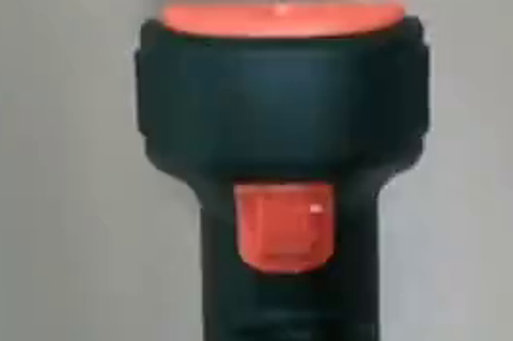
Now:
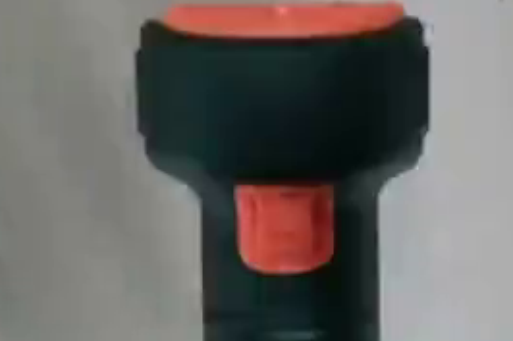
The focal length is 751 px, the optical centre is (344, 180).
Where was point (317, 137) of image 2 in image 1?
moved
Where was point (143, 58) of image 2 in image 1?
on the gripper
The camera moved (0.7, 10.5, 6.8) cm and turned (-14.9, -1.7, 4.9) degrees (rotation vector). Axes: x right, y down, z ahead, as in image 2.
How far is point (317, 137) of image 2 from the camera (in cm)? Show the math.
Same point in image 1: it moved, so can't triangulate
Estimated depth ≈ 11.0 cm
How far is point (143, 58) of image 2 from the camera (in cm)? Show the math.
Same point in image 1: it moves with the camera, so can't triangulate
Estimated depth ≈ 11.6 cm
